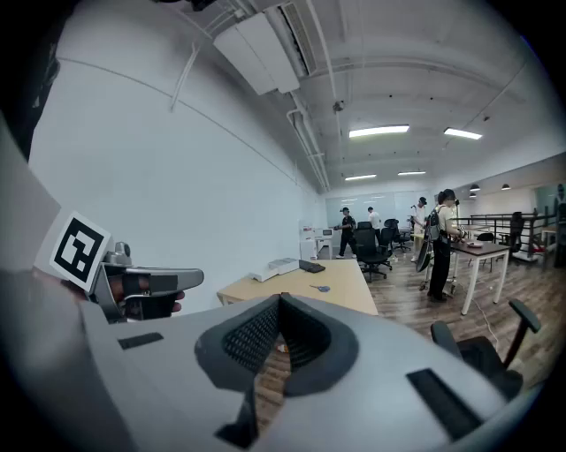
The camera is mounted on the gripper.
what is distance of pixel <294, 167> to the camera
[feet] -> ~9.1 feet.
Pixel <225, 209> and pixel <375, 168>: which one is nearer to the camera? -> Pixel <225, 209>.
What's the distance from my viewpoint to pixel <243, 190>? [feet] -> ~4.0 feet.
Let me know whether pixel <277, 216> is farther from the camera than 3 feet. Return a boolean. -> True
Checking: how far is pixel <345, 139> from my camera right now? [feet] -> ~10.9 feet.
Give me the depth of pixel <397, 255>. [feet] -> ~10.7 feet.
